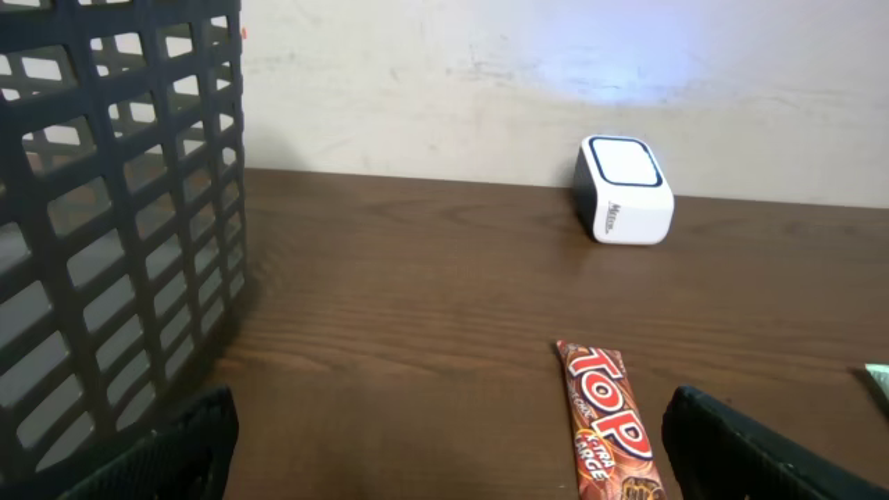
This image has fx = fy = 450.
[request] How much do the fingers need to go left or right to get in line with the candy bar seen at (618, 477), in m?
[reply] 0.096 meters right
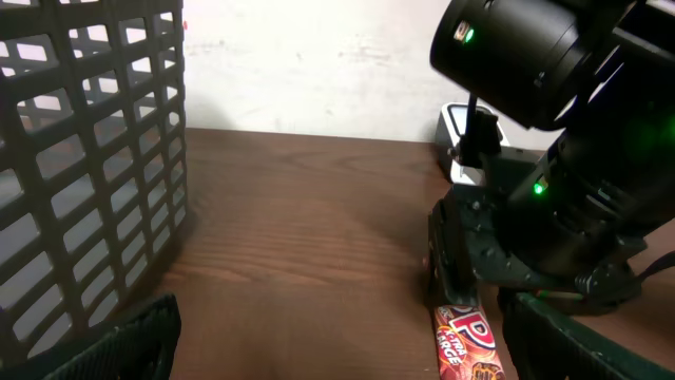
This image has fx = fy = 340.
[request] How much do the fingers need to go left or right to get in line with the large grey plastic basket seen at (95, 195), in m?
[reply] 0.136 meters left
